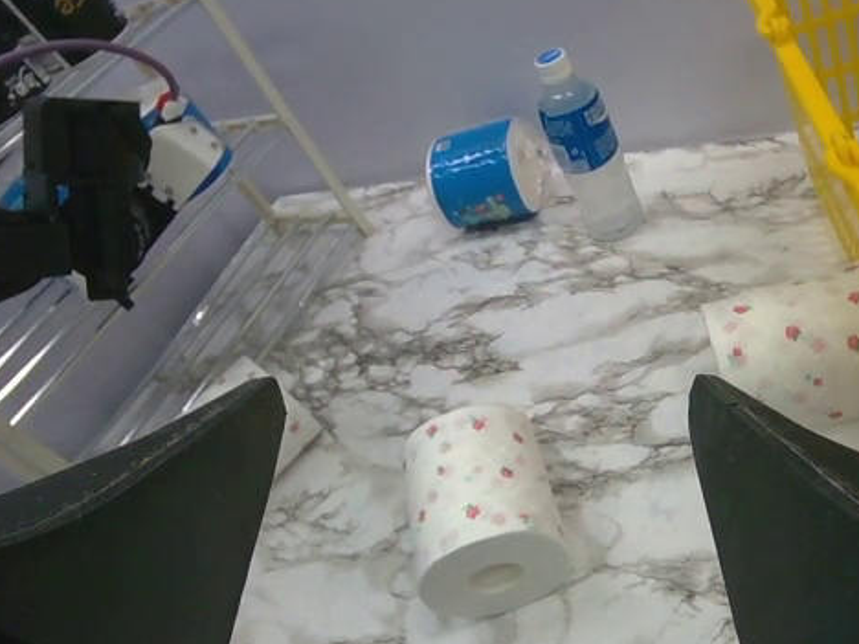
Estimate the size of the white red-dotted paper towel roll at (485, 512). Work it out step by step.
Real span ≈ 15.1 cm
Edge pixels: (473, 408), (498, 614)
Span in the image = √((498 - 473)² + (614 - 408)²) = 208 px
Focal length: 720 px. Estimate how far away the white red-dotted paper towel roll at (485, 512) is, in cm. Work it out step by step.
Depth = focal length · real span / span in the image = 720 · 15.1 / 208 = 52.3 cm
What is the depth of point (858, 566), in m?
0.077
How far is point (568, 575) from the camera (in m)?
0.517
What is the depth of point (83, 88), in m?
0.648
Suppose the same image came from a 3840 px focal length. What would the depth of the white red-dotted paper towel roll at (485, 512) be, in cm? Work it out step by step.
Depth = focal length · real span / span in the image = 3840 · 15.1 / 208 = 278.8 cm
